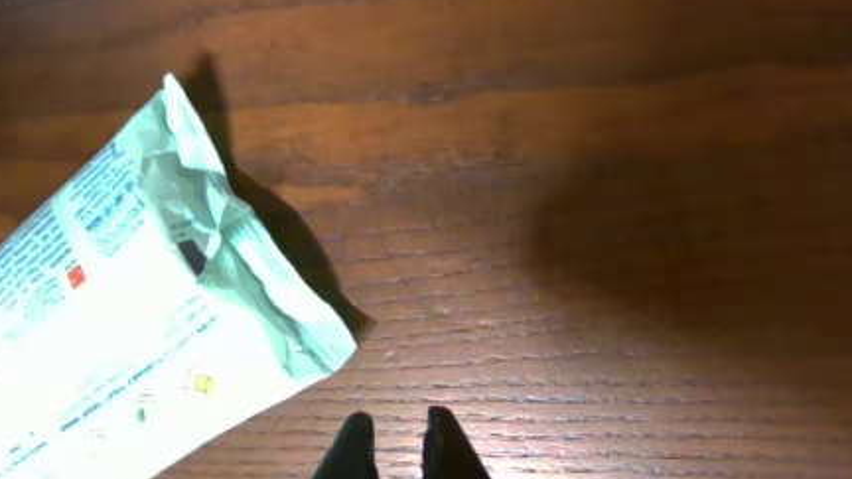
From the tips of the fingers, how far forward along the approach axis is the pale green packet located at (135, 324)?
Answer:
6.0 cm
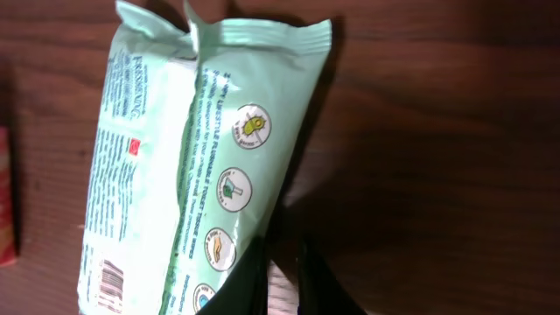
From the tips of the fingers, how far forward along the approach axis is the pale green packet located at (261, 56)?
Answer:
1.6 cm
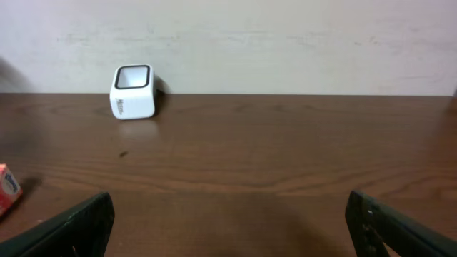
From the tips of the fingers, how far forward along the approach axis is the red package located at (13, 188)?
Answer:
16.9 cm
